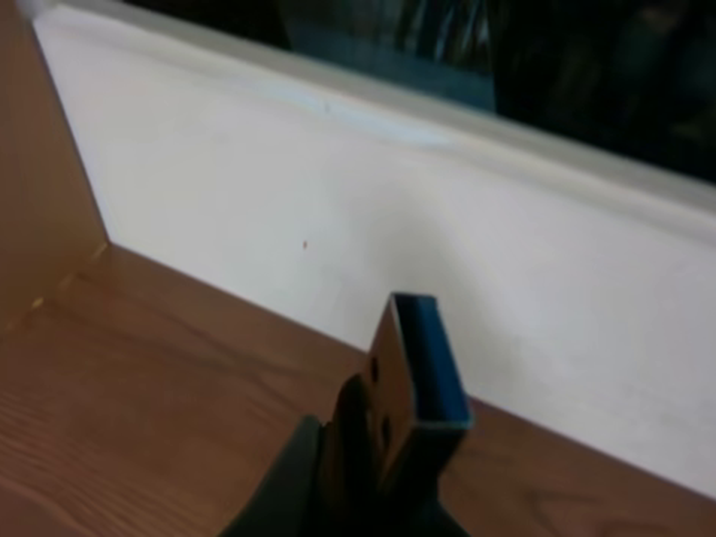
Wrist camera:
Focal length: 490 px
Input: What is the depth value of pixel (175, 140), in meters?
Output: 0.577 meters
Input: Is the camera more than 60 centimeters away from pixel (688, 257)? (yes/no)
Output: No
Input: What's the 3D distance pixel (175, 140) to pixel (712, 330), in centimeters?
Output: 60.6 centimeters
